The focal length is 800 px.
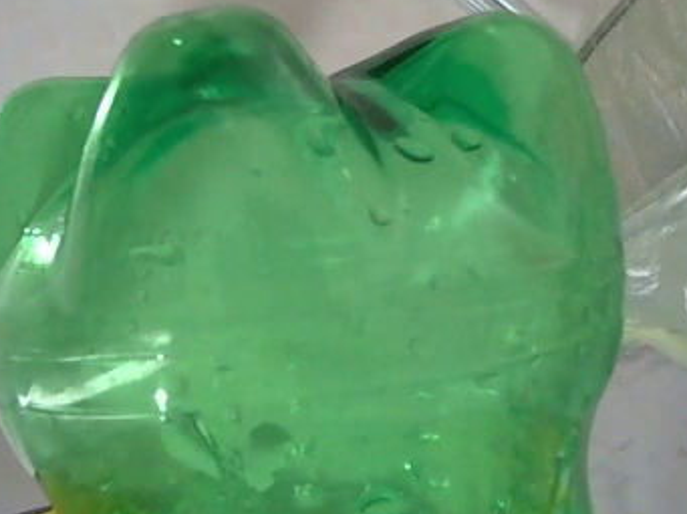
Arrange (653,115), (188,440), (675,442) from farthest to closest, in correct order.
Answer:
(675,442), (653,115), (188,440)

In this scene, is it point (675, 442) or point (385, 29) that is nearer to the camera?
point (675, 442)

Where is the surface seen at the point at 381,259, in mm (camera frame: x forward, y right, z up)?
(68, 3, 0)

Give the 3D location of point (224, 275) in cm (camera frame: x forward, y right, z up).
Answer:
(6.8, -1.0, -0.2)

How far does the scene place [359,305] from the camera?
0.068 meters

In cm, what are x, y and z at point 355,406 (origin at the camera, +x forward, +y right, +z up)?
(6.7, 0.1, -1.3)

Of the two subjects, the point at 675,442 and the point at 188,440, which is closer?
the point at 188,440

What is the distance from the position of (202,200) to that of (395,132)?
18 millimetres

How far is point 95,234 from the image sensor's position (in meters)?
0.069

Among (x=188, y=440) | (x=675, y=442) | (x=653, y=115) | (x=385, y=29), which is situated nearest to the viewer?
(x=188, y=440)

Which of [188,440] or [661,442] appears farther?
[661,442]

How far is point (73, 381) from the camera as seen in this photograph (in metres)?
0.070

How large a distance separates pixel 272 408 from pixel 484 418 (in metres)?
0.019

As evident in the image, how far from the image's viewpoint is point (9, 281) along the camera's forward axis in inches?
2.88

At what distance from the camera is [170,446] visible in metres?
0.067

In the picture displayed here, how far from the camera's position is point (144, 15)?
751mm

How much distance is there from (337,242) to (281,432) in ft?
0.054

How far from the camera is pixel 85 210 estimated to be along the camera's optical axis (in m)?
0.069

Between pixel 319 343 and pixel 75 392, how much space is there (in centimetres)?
2.2

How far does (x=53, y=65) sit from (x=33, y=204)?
71.1 centimetres

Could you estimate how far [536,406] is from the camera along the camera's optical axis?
0.239ft

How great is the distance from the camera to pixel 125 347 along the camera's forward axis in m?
0.068
